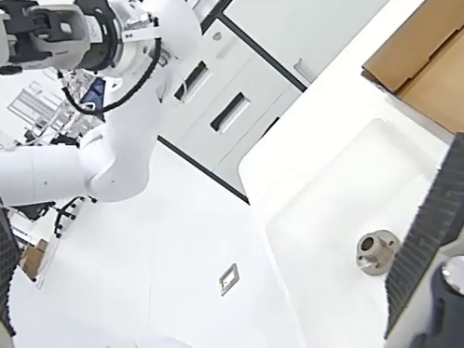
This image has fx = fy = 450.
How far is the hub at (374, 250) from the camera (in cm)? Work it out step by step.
Actual span ≈ 5.4 cm
Opposite edges: (366, 273), (383, 230)
Span in the image = √((383 - 366)² + (273 - 230)²) = 46 px
Depth = focal length · actual span / span in the image = 450 · 5.4 / 46 = 52.8 cm
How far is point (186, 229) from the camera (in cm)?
286.7
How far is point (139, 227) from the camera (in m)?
3.571
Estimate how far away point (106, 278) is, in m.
3.384
